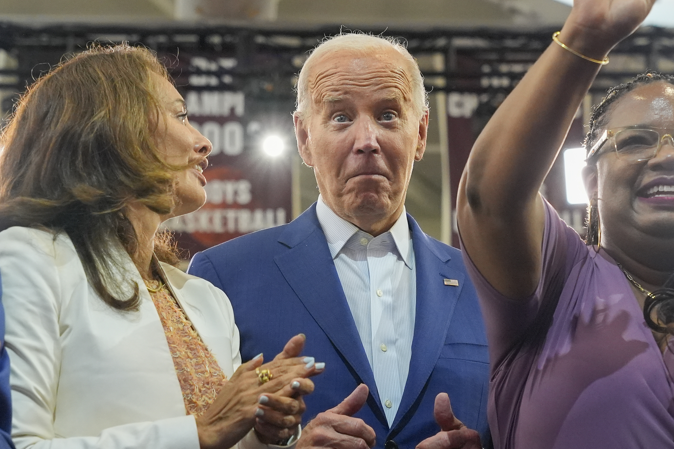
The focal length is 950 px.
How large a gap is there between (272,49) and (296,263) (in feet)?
16.0

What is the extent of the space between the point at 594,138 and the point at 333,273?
0.71 metres

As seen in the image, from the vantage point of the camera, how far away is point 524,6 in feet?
27.7

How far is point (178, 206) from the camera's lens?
2.11 metres

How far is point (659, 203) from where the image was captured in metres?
1.55

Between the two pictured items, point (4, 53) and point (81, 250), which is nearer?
point (81, 250)

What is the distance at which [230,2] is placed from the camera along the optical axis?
6.79 meters

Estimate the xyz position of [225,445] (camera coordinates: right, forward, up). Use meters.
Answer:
(-0.18, 1.51, -0.35)

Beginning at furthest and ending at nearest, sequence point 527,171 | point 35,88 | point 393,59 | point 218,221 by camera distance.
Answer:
point 218,221
point 393,59
point 35,88
point 527,171

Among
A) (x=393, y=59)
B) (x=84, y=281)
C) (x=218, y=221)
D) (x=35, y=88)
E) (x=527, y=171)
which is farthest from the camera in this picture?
(x=218, y=221)

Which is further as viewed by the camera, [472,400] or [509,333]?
[472,400]

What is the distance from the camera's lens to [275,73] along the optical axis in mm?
6879

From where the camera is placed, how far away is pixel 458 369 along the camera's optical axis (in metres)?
2.07

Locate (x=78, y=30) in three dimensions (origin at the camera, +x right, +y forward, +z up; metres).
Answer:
(-1.80, 6.79, 1.35)

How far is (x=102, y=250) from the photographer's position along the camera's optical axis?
173 cm

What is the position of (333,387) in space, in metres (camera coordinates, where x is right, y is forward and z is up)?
(-0.01, 2.01, -0.35)

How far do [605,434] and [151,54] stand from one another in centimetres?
135

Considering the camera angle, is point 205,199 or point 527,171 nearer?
point 527,171

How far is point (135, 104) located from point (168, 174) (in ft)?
0.55

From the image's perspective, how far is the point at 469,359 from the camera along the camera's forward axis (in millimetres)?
2096

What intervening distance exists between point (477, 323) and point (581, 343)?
2.52 ft

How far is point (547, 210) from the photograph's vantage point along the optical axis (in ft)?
4.88

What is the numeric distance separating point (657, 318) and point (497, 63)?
18.8 ft
